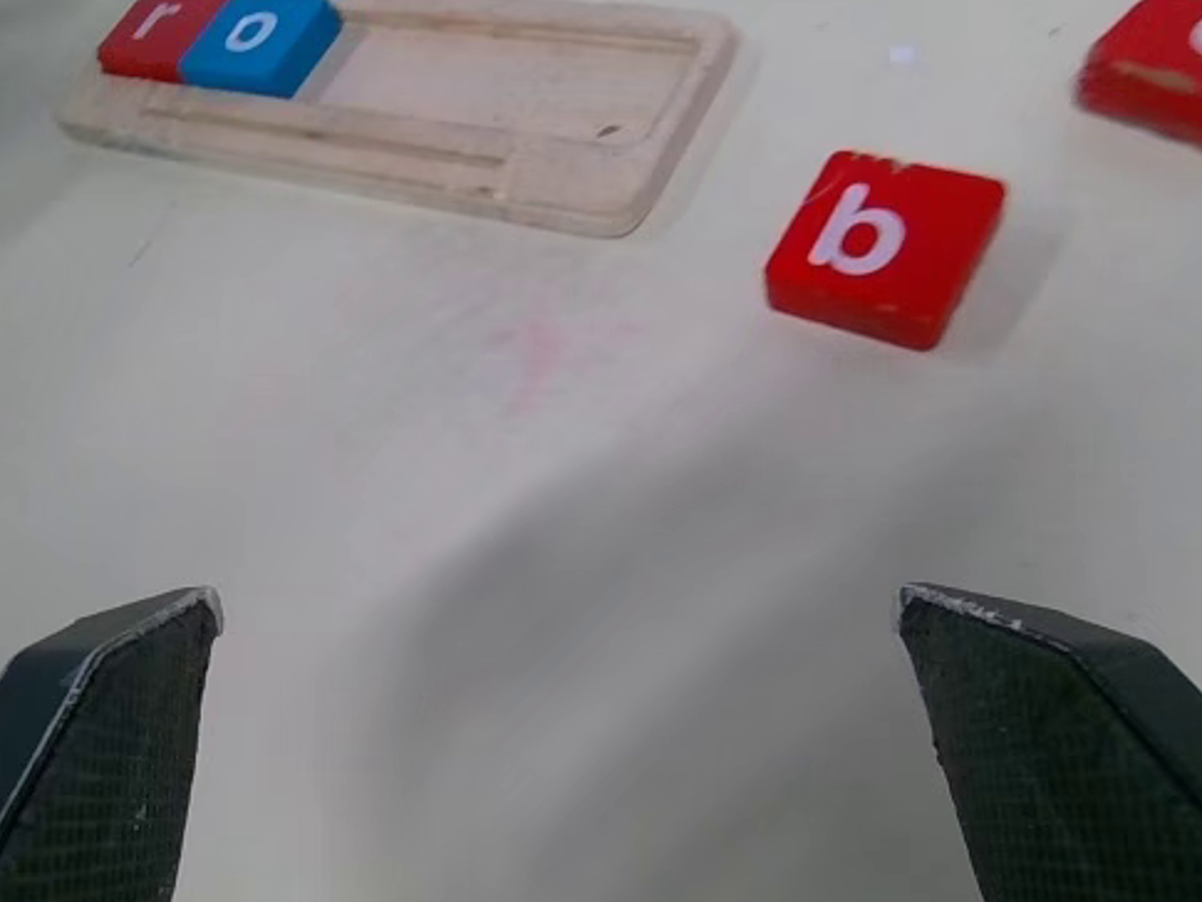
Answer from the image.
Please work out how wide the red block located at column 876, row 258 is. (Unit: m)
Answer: 0.030 m
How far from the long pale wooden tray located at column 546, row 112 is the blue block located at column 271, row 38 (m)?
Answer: 0.073 m
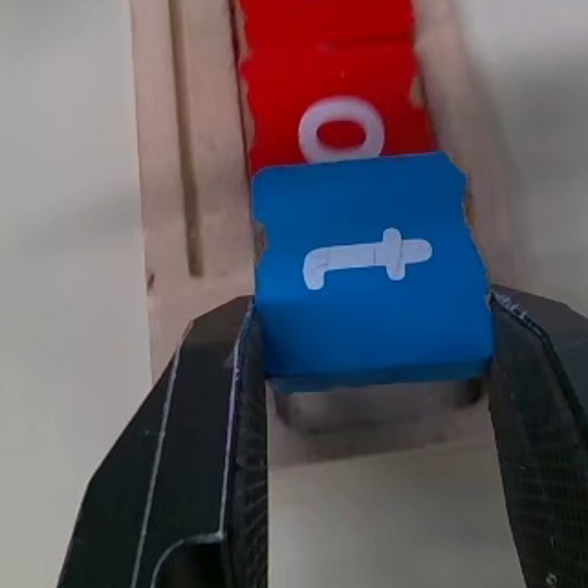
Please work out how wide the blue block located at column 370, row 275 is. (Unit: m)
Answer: 0.030 m
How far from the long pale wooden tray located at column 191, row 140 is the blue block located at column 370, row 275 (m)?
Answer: 0.051 m
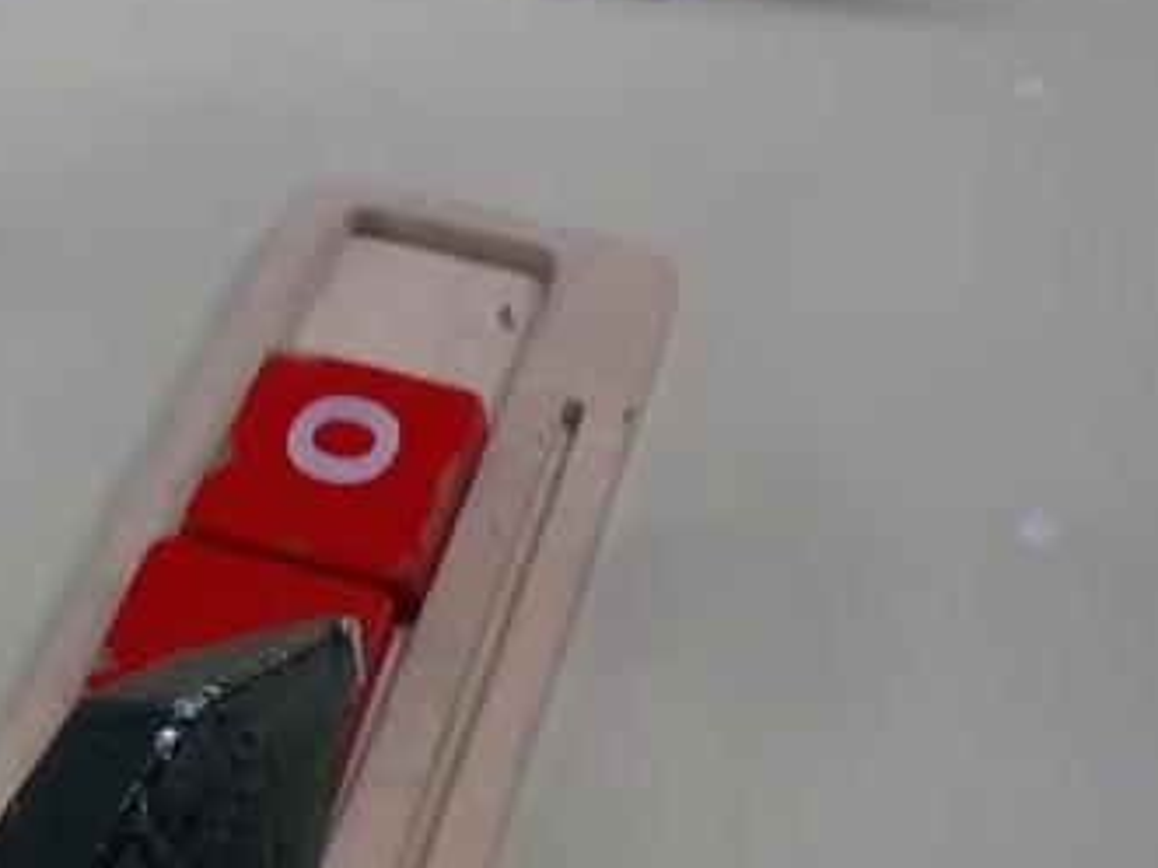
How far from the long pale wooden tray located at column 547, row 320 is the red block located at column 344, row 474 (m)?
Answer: 0.042 m
